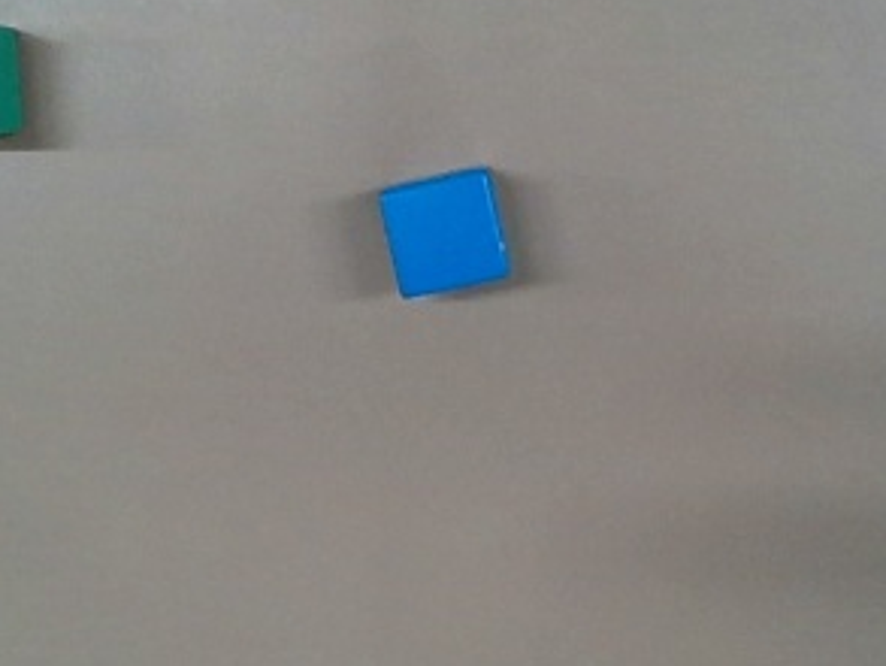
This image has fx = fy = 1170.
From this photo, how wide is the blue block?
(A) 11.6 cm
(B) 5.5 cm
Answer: B
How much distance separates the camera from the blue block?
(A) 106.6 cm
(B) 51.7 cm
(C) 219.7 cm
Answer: B
